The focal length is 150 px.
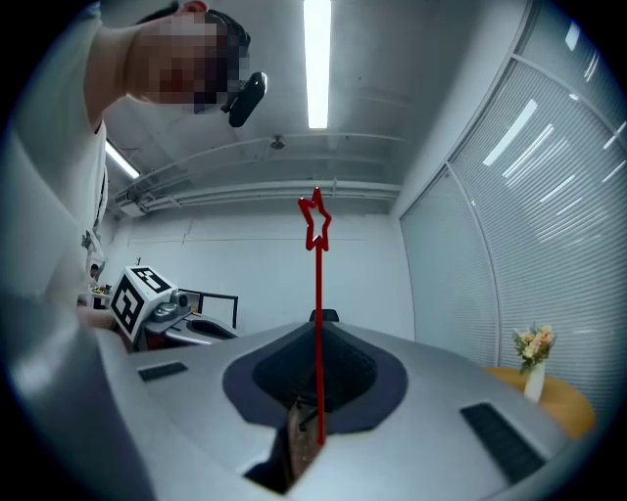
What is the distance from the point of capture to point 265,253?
2.343 m

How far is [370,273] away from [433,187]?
1423 millimetres

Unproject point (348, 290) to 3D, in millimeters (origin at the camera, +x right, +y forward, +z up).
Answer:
(458, 2072, -606)

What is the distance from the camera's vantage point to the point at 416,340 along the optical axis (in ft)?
4.875

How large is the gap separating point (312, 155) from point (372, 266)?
2.072m

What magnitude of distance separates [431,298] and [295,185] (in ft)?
7.450

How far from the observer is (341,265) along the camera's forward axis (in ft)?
7.300

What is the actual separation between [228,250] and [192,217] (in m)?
1.484

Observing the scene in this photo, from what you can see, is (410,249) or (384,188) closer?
(410,249)

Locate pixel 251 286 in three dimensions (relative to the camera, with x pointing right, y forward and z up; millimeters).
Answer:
(-1008, 2145, -587)

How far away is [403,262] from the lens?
2017mm

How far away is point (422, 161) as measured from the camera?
1455 millimetres

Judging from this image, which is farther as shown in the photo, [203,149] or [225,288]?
[203,149]

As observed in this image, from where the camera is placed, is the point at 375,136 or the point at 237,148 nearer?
the point at 375,136

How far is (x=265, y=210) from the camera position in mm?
2679

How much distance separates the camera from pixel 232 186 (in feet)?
6.812

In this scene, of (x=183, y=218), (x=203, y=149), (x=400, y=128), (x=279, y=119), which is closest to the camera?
(x=400, y=128)

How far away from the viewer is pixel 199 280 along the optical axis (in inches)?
85.96

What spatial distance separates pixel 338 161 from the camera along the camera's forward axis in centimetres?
268.4

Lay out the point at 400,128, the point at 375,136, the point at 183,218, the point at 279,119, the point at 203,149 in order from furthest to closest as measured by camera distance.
the point at 183,218 → the point at 203,149 → the point at 279,119 → the point at 400,128 → the point at 375,136

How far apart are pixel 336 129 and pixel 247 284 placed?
9.646 feet

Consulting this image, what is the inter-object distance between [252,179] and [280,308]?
255.4 cm

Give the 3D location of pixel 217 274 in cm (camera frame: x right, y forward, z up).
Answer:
(-166.9, 222.4, -44.4)
